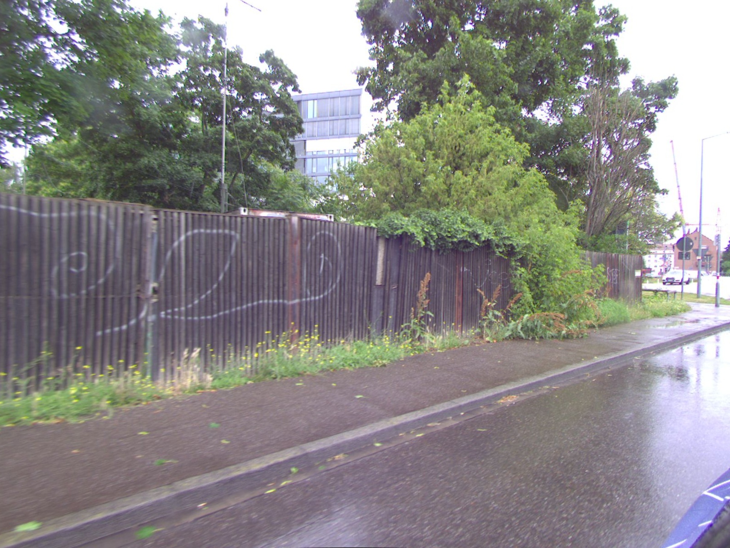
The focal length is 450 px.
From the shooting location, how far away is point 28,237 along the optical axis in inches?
167

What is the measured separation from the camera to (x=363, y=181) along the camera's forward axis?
41.2 feet

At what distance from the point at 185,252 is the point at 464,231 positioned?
507 cm

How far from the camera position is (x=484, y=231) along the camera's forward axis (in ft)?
28.5

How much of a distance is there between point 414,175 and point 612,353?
7.27m

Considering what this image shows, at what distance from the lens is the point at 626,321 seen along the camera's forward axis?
13.2 metres

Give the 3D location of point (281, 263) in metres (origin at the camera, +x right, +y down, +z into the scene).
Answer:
(-1.15, -0.14, 6.17)

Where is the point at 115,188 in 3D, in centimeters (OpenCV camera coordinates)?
(-1346, -444, 2407)

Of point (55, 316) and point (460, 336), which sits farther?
point (460, 336)

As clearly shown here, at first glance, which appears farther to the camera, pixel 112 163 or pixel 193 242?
pixel 112 163

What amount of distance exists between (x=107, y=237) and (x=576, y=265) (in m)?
9.67

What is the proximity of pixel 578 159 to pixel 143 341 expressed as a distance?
610 inches

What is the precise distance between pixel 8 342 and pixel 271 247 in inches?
117

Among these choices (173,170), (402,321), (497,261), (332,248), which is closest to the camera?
(332,248)

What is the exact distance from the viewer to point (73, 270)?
4.45 m

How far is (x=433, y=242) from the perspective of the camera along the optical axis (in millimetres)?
8017

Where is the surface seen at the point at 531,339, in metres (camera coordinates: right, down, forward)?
(3.37, 1.28, 9.29)

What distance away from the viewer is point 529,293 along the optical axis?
32.9 ft

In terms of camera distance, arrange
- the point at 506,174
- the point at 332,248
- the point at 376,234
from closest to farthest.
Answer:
the point at 332,248 → the point at 376,234 → the point at 506,174

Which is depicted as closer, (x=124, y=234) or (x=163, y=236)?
(x=124, y=234)

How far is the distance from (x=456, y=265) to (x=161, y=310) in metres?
5.75

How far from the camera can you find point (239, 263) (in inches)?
227

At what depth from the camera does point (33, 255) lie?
4.23 metres
